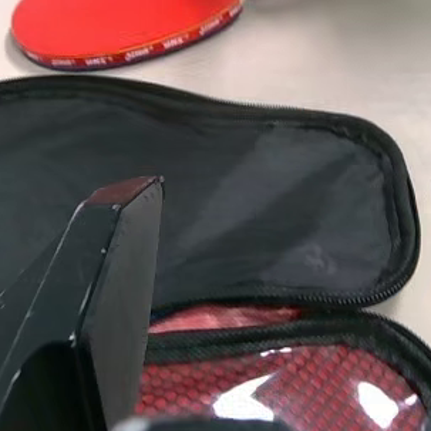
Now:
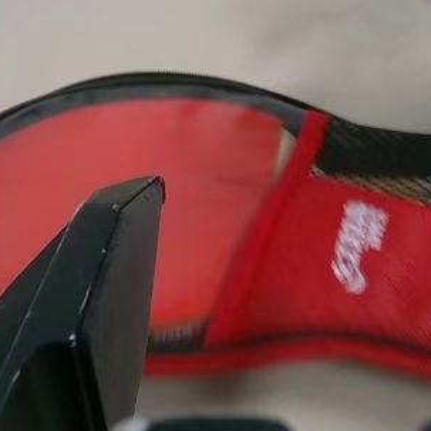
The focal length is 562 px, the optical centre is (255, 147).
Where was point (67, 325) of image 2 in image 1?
on the gripper
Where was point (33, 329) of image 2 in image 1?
on the gripper
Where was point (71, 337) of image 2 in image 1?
on the gripper
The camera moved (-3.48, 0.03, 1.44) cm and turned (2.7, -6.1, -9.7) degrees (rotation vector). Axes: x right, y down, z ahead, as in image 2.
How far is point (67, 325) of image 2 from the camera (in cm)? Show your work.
In image 1: it moves with the camera, so can't triangulate
Depth ≈ 6.1 cm
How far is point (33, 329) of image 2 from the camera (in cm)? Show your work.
In image 1: it moves with the camera, so can't triangulate
Depth ≈ 6.1 cm
